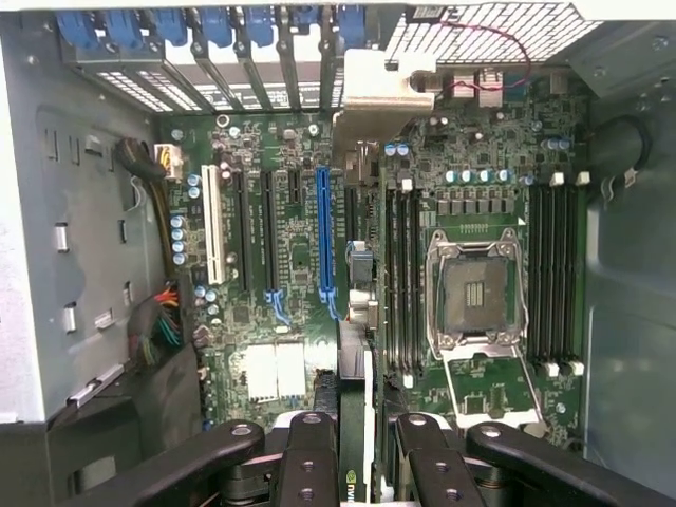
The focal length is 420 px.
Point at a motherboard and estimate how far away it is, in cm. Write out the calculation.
Location: (477, 184)
Opposite edges: (174, 255), (583, 261)
Span in pixels = √((583 - 174)² + (261 - 255)²) = 409 px
Actual span ≈ 31.7 cm
Depth = focal length × actual span / span in pixels = 420 × 31.7 / 409 = 32.6 cm
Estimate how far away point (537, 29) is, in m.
0.222
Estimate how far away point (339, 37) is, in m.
0.197
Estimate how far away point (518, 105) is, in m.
0.314
